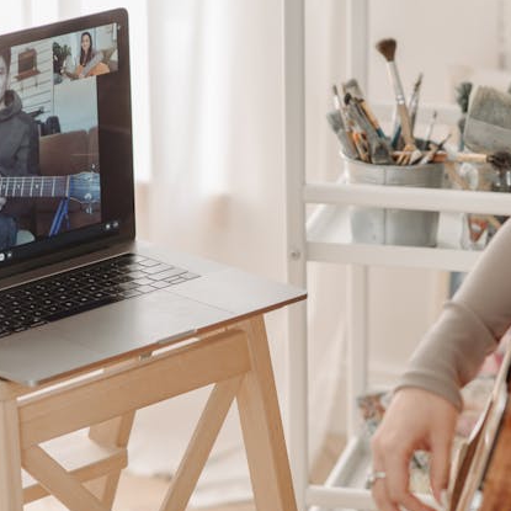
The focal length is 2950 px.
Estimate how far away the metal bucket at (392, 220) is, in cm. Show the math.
Opposite edges: (346, 170), (445, 170)
Physical span across the line of sight ≈ 11.1 cm
Apparent span = 445 - 346 = 99 px
Distance from the camera = focal length * physical span / apparent span = 2950 * 11.1 / 99 = 330.8 cm
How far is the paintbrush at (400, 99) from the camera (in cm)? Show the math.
Opposite edges: (384, 38), (408, 150)
Physical span across the line of sight ≈ 12.8 cm
Apparent span = sqrt((408 - 384)^2 + (150 - 38)^2) = 115 px
Distance from the camera = focal length * physical span / apparent span = 2950 * 12.8 / 115 = 328.3 cm
